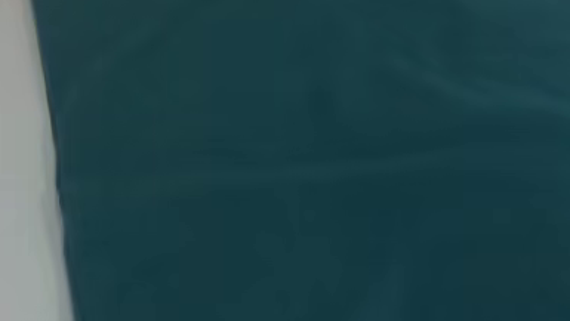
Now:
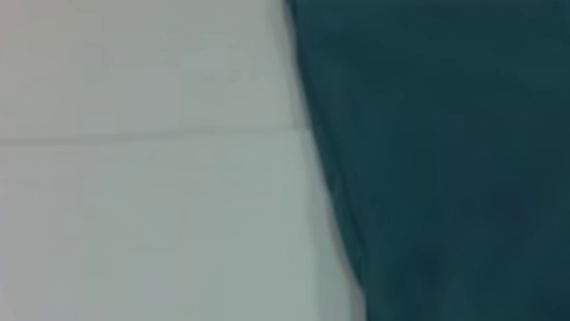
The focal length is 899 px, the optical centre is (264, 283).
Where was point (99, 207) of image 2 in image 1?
out of view
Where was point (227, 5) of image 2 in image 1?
[10, 197]
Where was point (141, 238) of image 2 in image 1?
out of view
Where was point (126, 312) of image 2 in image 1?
out of view
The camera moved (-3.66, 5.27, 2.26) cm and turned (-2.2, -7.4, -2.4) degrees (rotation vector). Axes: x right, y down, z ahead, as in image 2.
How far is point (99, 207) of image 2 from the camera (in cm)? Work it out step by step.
In image 1: out of view, so can't triangulate
Depth by eye ≈ 27.1 cm
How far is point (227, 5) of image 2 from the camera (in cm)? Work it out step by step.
In image 1: (10, 197)
Lens distortion: small
Corrected for the turn = (10, 197) rotated by (2.2, 7.4, 2.4) degrees = (135, 157)
Parallax in y = 157 - 5 = 152 px
Pixels from centre = 157 - 283 = -126 px
Depth = (focal length · move down - pixels from centre · move ahead) / parallax = (899 · 5.27 - (-126) · 2.26) / 152 = (4737.73 - (-284.76)) / 152 = 5022.49 / 152 = 33.0 cm
